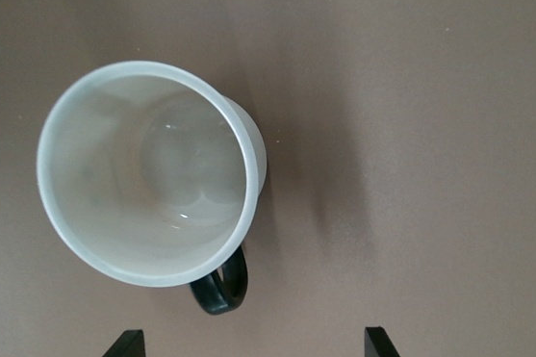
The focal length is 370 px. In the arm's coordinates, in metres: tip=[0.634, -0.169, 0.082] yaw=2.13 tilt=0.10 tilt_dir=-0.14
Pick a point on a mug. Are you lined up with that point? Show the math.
Mug: pixel (150, 160)
Going straight down, the gripper lands at: (271, 261)
Error right in the image ≈ -0.078 m
Error up in the image ≈ 0.068 m
Image right, in the arm's axes = (cos(yaw), sin(yaw)) = (cos(2.13), sin(2.13)) = (-0.531, 0.848)
Image up, in the arm's axes = (-sin(yaw), cos(yaw)) = (-0.848, -0.531)
Move = error right × image right + error up × image up = -0.078 × (-0.531, 0.848) + 0.068 × (-0.848, -0.531) = (-0.016, -0.102) m
Target = tip + move = (0.634, -0.169) + (-0.016, -0.102) = (0.618, -0.271) m
Distance to move = √((-0.016)² + (-0.102)²) = 0.103 m
Lined up (within 0.02 m)? 0.103 ≥ 0.02, so no
